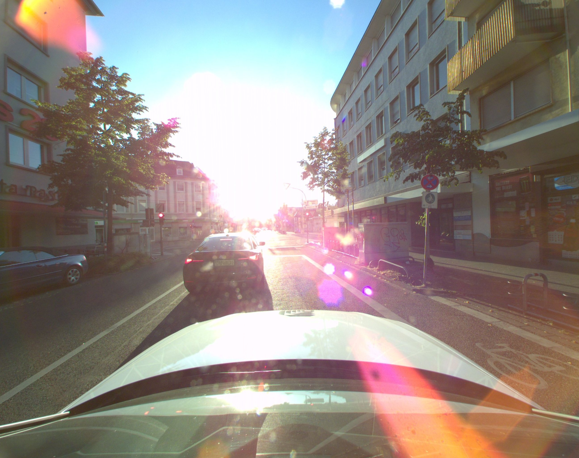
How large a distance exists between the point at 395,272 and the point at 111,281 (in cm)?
938

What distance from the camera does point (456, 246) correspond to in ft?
33.5

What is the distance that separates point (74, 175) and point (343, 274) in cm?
1209

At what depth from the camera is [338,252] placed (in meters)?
12.8

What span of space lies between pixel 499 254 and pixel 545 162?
3.46 meters

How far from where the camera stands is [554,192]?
22.1 ft

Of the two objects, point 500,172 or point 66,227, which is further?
point 66,227

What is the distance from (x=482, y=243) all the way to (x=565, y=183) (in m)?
3.21

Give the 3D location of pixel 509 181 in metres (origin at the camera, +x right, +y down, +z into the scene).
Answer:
(7.92, -1.67, 7.96)

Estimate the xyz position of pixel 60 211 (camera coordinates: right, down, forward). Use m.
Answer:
(-11.15, -0.76, 10.38)

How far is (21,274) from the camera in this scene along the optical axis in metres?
5.56

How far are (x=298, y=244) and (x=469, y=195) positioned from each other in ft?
46.3

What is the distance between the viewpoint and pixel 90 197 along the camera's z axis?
991 cm

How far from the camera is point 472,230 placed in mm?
9394

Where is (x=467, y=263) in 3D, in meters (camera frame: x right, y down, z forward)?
(6.22, 1.28, 7.76)

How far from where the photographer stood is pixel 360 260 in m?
9.19

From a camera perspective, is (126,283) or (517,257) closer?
(126,283)

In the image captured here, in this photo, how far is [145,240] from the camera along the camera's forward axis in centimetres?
1267

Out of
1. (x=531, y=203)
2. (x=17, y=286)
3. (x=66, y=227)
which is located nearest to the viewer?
(x=17, y=286)

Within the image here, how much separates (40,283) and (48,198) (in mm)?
7976

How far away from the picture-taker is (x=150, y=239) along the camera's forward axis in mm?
12450

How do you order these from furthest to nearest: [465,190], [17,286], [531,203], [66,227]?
[66,227] > [465,190] > [531,203] > [17,286]

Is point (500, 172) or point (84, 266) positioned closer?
point (84, 266)
